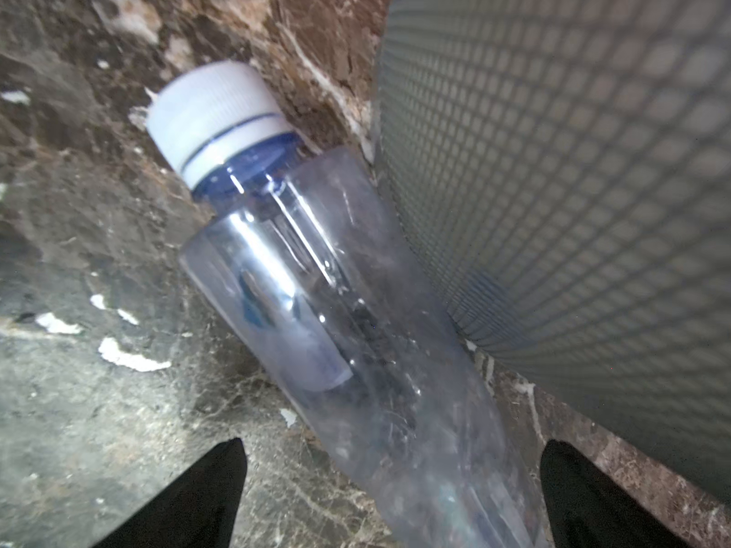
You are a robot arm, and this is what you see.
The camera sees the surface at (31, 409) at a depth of four inches.
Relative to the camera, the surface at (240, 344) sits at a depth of five inches.
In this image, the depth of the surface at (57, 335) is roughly four inches.
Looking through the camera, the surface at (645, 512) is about two inches away.
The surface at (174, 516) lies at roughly three inches from the camera.
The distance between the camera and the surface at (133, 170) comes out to four inches.
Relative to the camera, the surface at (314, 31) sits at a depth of five inches.
